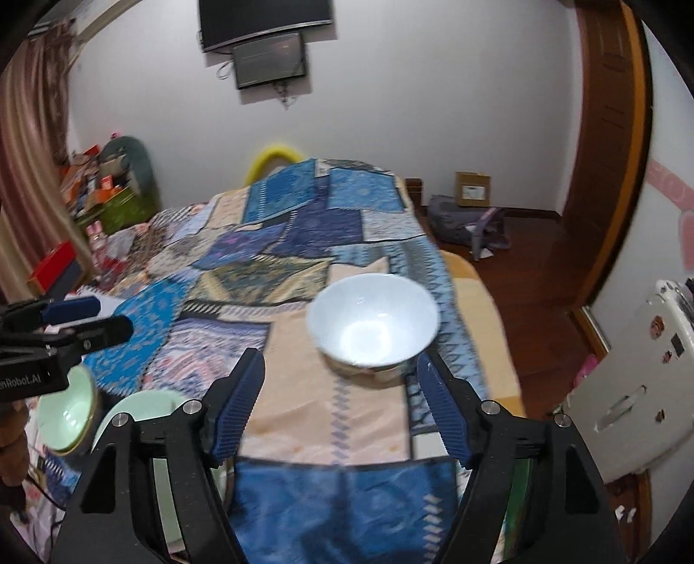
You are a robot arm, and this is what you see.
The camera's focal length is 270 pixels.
Given 200 millimetres, is the surface at x=156, y=303 nearer the camera than that? (Y/N) -> N.
Could you tell me how far apart the patchwork bedspread at x=299, y=243 and the surface at x=156, y=303 really are (mm)? Leave out the unit. -> 308
Along the viewing direction, how far away is the white bowl at x=373, y=323 (mm)? Leave out the unit. -> 332
Is the patchwork bedspread at x=299, y=243 nearer than 300 millimetres to the camera or not? (Y/N) -> N.
Distance of the surface at x=309, y=91 from the lens (mm)? Leave out the unit. -> 1154
Depth estimate for the surface at x=476, y=179, please. Report lengths in mm. Leave out the unit. -> 1197
Would you say the surface at x=553, y=341 is behind the surface at x=495, y=91, depth-wise, from the camera's view? (Y/N) -> N.
